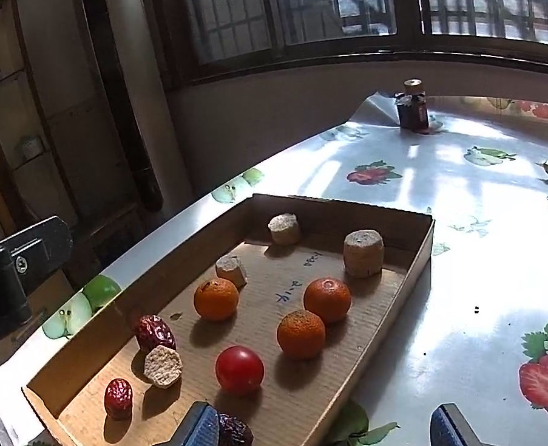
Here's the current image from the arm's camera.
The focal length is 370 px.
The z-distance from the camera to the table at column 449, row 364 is 8 inches.
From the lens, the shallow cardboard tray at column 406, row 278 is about 9 inches away.
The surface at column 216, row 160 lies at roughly 81 inches from the camera.
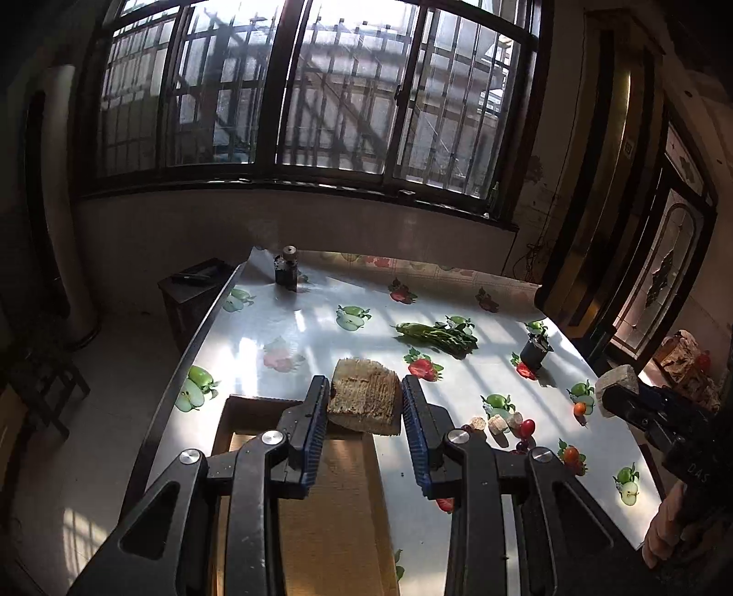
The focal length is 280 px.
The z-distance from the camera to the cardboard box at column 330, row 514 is 11 inches.
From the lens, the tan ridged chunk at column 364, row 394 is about 4 inches away.
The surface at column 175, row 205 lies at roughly 44 inches from the camera.
